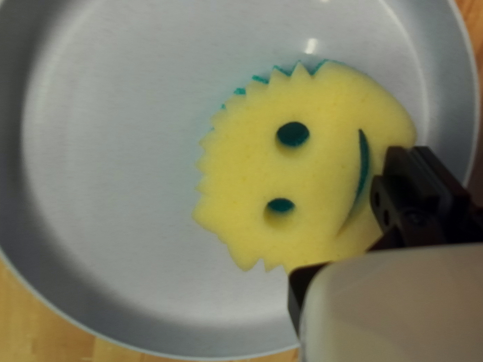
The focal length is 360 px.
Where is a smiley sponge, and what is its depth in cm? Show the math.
Position in the image: (307, 127)
Endpoints: (263, 260), (336, 62)
Apparent size = sqrt((336 - 263)**2 + (260 - 62)**2) = 211 px
Actual size ~ 9.7 cm
Distance from the camera = focal length * actual size / apparent size = 360 * 9.7 / 211 = 16.5 cm
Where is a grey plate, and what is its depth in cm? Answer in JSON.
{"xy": [99, 79], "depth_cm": 17.1}
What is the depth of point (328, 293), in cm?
7.1
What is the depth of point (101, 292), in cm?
21.5
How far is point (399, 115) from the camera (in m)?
0.156
